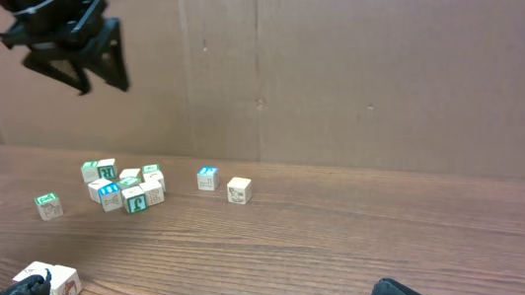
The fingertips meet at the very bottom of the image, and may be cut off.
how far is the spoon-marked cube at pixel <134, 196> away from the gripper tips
roughly 42.0 centimeters
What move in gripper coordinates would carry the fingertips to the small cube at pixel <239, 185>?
3.0 centimeters to the right / 14.6 centimeters down / 37.0 centimeters forward
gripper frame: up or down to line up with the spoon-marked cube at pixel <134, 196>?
down
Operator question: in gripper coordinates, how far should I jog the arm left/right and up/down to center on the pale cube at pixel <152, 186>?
10.8 centimeters to the left / 15.7 centimeters down
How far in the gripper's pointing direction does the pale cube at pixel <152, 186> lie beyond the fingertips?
roughly 38.7 centimeters
